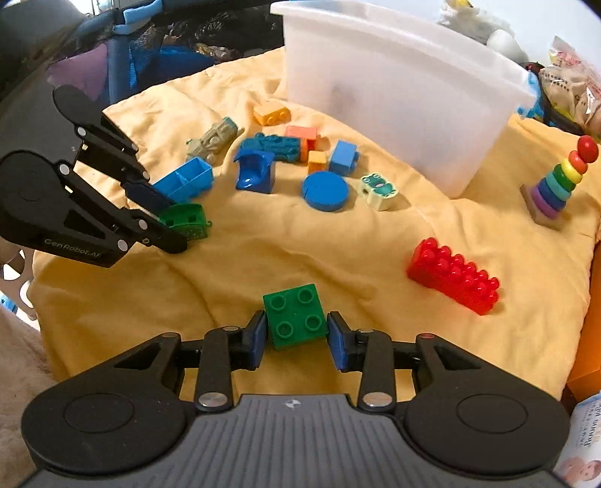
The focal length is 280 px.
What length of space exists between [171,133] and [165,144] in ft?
0.061

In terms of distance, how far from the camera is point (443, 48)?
0.134 m

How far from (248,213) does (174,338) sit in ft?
0.435

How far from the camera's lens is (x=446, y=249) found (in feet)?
0.549

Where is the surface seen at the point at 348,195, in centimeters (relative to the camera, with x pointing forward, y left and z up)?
(21.0, -3.7, 4.6)

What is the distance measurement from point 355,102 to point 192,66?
2.176 feet

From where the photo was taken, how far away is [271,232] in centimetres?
19.4

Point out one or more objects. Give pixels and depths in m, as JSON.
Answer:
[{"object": "green four-stud brick", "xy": [295, 315], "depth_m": 0.127}, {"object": "green cart", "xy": [186, 220], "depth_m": 0.178}]

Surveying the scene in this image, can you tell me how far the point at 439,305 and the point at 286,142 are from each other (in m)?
0.179

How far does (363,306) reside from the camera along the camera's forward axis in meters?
0.171

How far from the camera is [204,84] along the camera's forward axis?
12.42 inches

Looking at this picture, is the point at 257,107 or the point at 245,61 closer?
the point at 257,107

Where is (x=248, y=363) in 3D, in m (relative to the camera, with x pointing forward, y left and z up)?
(0.090, 0.017, -0.037)

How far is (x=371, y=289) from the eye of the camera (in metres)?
0.175

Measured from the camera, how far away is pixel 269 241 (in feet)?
0.622

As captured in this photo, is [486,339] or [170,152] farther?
[170,152]

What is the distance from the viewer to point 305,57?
0.225 m

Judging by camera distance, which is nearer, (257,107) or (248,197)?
(248,197)
